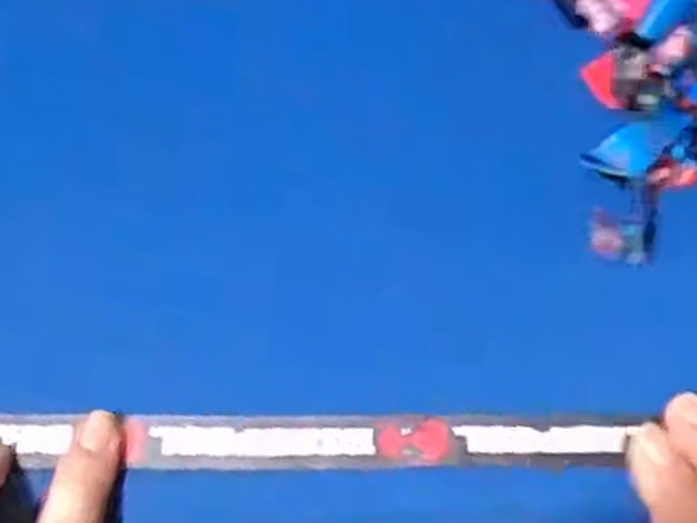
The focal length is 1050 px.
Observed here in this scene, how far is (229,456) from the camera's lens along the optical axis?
365 millimetres

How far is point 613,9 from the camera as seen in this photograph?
1.269 ft

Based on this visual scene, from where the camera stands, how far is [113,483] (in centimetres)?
35.9

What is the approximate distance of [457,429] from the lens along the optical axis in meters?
0.361

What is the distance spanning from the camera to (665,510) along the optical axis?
0.331 m

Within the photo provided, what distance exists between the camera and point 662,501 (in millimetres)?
332

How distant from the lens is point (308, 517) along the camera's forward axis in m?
0.391

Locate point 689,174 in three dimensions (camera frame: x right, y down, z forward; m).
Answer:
(0.123, -0.031, 0.375)

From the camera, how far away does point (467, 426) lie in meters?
0.360

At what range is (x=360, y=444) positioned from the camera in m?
0.362

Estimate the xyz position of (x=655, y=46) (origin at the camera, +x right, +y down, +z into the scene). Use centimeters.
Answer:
(11.0, -7.6, 37.4)
